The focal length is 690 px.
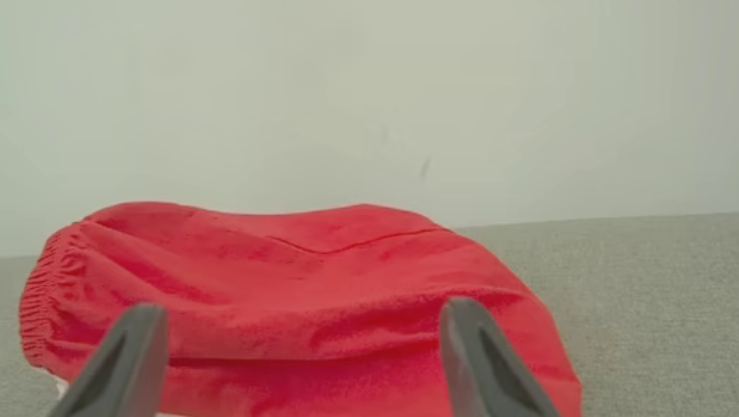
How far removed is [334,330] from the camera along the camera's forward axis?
27.8cm

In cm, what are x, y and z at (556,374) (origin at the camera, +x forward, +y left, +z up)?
(28.1, -7.7, -6.8)

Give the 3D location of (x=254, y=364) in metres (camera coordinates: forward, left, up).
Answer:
(0.279, 0.048, -0.064)

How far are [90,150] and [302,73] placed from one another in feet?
0.831

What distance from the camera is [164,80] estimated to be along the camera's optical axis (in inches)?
27.04

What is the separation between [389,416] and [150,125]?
528 mm

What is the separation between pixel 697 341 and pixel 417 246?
13.8 centimetres

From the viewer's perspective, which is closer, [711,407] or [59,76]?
[711,407]

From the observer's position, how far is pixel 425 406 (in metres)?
0.261

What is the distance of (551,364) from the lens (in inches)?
11.21

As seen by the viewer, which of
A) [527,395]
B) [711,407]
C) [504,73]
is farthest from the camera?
[504,73]

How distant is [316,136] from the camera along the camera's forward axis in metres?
0.676

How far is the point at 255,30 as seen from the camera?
2.140 feet

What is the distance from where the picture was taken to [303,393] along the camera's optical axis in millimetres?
280

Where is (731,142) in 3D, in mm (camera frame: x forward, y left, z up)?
(602, -301, 54)

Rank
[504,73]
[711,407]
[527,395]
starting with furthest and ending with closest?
1. [504,73]
2. [711,407]
3. [527,395]

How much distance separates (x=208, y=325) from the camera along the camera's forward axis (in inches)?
10.64

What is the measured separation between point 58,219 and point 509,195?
498 mm

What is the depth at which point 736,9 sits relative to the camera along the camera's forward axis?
0.571 meters

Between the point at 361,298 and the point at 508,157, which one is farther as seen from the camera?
the point at 508,157

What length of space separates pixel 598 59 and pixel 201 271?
1.372 ft

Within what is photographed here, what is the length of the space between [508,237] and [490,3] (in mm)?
229

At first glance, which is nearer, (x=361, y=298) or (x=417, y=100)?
(x=361, y=298)
